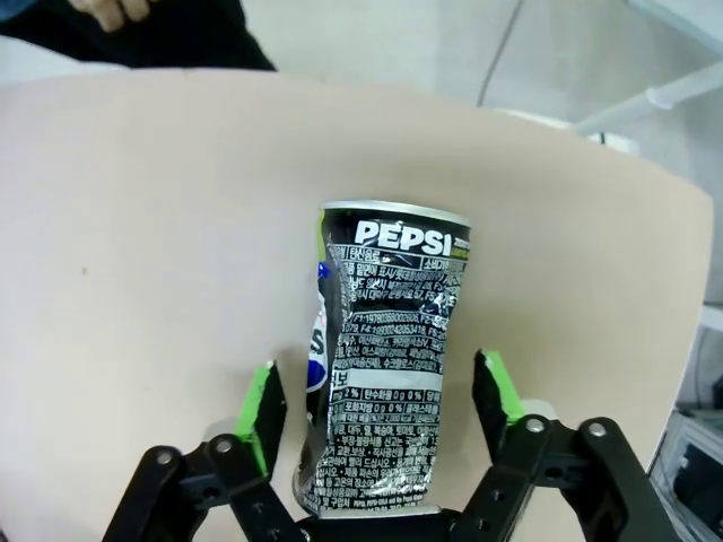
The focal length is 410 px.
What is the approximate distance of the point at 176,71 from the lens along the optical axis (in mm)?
157

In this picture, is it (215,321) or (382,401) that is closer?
(382,401)

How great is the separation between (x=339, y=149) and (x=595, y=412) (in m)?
0.172

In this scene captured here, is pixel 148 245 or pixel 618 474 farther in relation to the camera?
pixel 148 245

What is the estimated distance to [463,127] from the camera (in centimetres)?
15.9

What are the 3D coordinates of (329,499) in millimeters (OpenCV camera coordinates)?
(-11, 72, 121)

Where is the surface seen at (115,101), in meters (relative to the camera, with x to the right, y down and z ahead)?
(-0.117, -0.084, 0.158)

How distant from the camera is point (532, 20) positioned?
949 mm

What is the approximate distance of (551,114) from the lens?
3.231 ft

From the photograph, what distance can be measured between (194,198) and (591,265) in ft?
0.579

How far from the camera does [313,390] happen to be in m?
0.132

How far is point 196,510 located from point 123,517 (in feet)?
0.084

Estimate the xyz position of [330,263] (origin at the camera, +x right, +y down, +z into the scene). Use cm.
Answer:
(-1.0, -0.5, 12.7)

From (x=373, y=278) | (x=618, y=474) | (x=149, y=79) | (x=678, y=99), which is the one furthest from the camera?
(x=678, y=99)

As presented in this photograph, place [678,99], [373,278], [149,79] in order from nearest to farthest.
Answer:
[373,278], [149,79], [678,99]

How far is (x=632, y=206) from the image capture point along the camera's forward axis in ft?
0.531

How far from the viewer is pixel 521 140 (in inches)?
6.28

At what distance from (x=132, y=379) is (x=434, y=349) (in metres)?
0.144

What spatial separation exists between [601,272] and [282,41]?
1.072 m

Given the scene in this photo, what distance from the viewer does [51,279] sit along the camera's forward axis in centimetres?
16.8

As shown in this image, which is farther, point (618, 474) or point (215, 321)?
point (215, 321)

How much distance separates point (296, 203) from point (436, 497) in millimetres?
152

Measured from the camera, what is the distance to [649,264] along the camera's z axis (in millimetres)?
165
